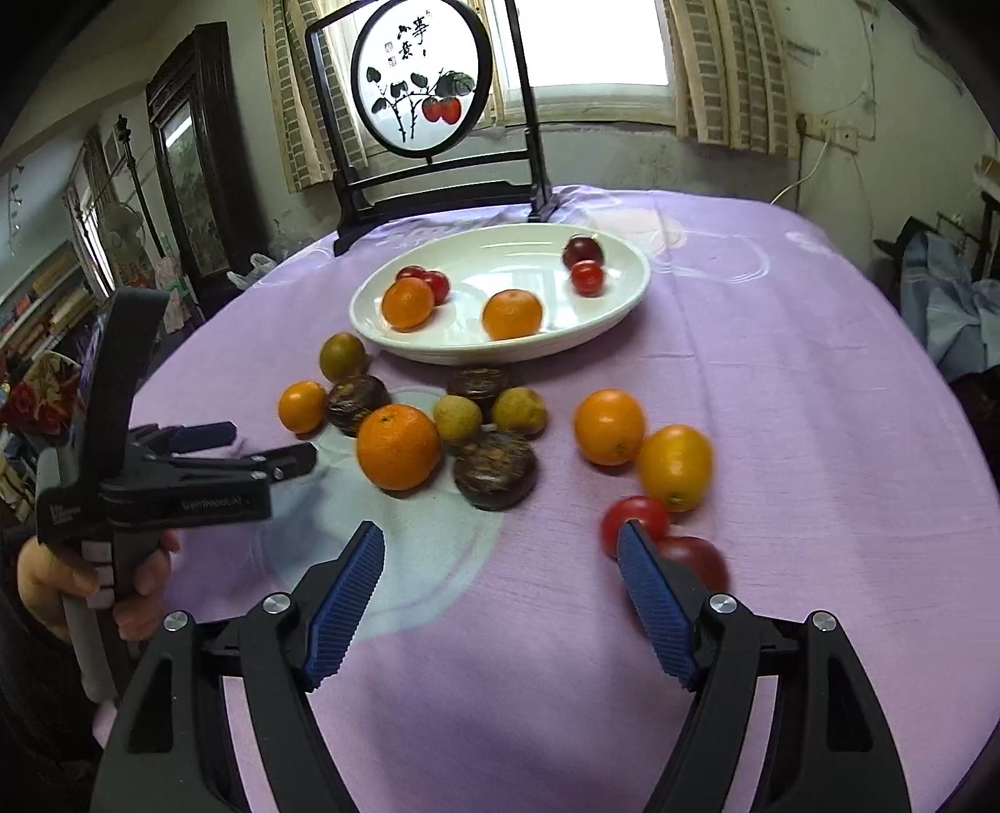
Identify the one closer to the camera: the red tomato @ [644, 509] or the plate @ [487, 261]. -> the red tomato
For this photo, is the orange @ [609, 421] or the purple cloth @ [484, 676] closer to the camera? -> the purple cloth
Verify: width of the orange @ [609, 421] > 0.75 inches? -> yes
